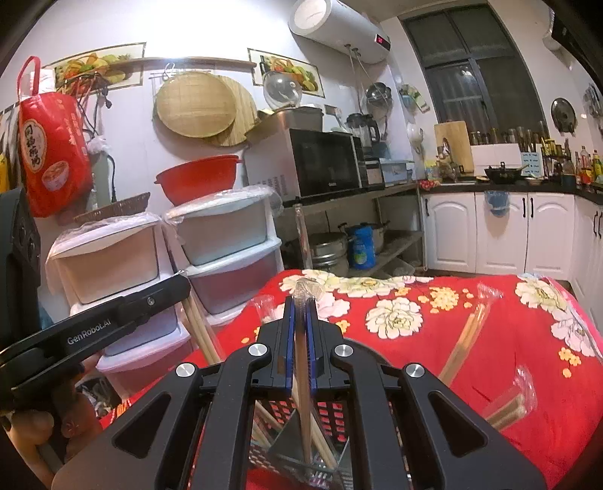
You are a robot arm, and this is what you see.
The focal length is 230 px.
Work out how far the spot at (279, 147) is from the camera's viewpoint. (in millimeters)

788 mm

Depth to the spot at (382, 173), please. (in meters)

1.141 m

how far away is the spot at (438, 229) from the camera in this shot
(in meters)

1.466 m

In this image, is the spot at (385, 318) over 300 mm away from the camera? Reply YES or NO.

YES

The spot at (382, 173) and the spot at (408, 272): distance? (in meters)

0.619 m

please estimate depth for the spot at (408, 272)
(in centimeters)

130.9 cm

